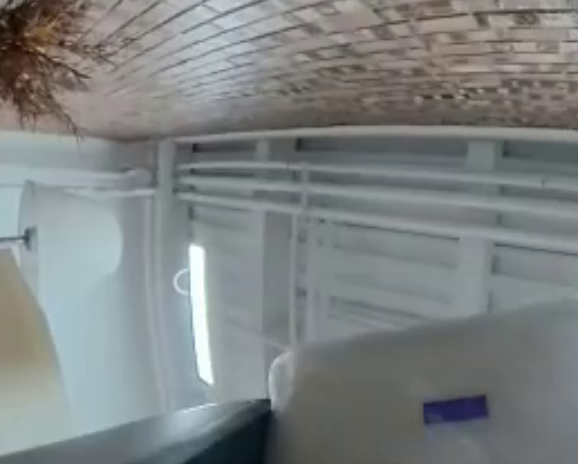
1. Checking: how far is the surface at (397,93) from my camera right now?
Roughly 1.07 m.
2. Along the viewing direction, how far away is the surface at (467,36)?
Roughly 0.57 m.
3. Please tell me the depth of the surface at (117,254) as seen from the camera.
Roughly 3.57 m.
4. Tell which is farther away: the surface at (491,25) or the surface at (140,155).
The surface at (140,155).
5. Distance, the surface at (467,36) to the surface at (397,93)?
Roughly 0.50 m.
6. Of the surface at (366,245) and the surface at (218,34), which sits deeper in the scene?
The surface at (366,245).
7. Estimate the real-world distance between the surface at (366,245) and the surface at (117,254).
Roughly 2.59 m.
